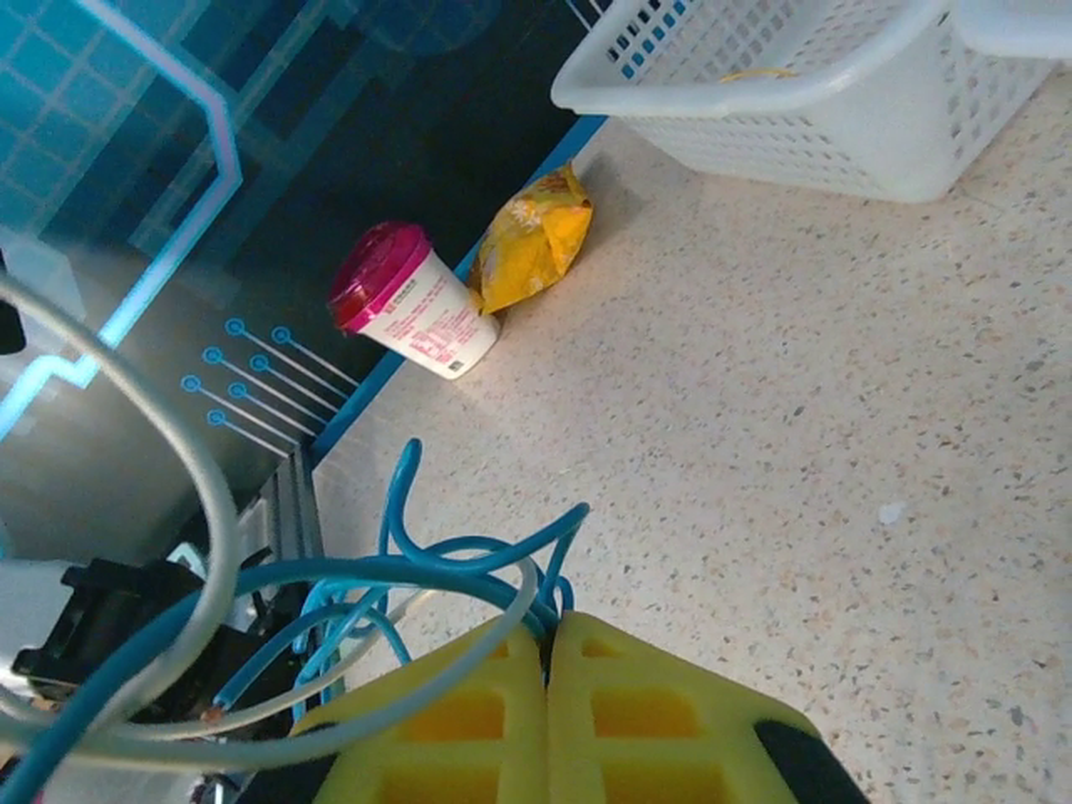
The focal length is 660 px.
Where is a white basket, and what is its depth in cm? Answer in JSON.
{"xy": [888, 108], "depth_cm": 23.2}
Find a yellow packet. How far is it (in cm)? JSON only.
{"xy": [533, 238], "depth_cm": 47.5}
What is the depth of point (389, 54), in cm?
58.5
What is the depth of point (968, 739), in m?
0.185
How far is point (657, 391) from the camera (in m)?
0.356
